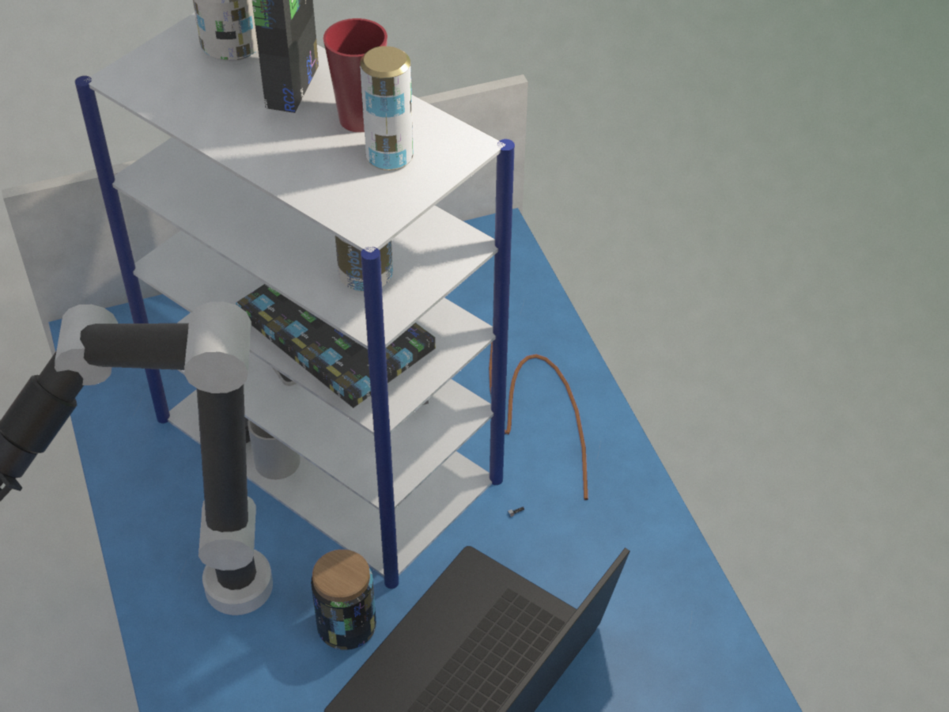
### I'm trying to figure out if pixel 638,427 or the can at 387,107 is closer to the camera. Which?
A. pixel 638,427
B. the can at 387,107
B

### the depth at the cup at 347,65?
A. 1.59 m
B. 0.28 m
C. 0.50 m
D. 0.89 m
A

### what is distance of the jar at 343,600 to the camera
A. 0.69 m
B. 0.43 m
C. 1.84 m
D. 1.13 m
C

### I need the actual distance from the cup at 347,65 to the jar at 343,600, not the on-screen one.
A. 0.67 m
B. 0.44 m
A

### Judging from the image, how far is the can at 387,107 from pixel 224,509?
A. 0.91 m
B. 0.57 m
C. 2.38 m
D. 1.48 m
B

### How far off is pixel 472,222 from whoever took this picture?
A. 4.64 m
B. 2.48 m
B

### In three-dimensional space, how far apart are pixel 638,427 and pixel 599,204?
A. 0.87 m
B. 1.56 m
B

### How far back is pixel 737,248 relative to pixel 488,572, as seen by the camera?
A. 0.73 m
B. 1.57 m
B

